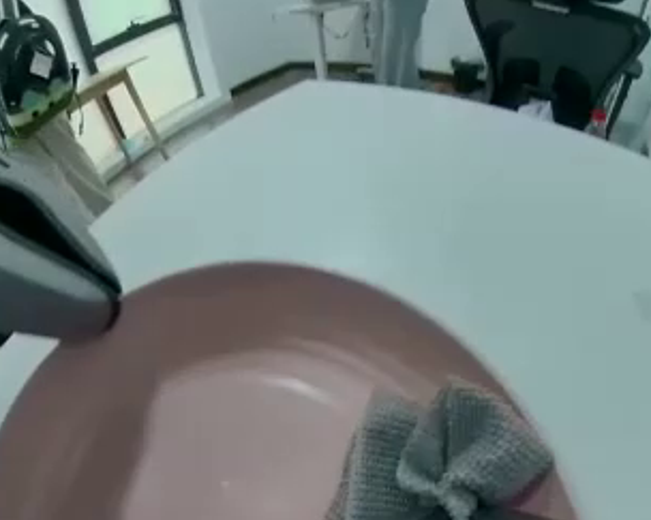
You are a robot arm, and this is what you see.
> Give the pixel coordinates of a grey knitted cloth.
(437, 452)
> Tell me the distance between the camera and the surface at (647, 272). Measure in meters. Leave out the unit.
0.137
> Give an estimate of the distance between the surface at (189, 182) and the surface at (262, 399). Measure in meters. Leave out the unit.
0.237
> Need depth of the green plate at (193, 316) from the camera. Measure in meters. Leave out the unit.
No green plate visible
